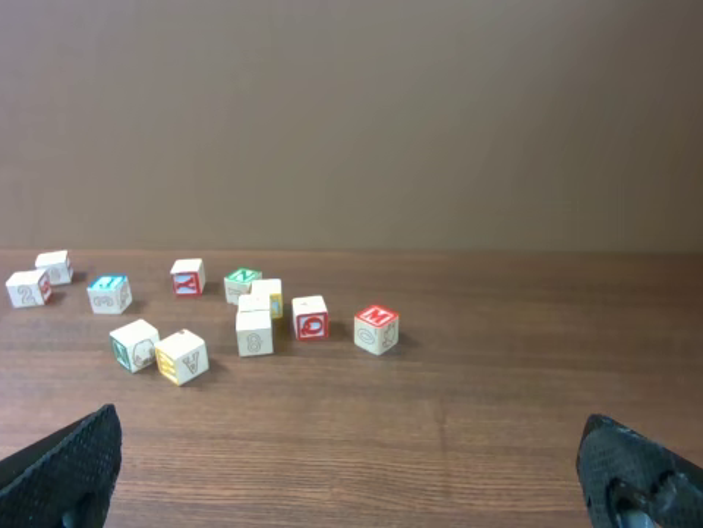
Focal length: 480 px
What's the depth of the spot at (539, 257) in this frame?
61.3cm
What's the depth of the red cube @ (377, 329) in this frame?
41.5cm
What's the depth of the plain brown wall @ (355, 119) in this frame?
56.0cm
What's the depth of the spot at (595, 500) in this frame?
8.9cm
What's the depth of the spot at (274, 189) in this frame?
60.2cm
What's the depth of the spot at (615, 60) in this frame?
52.6cm
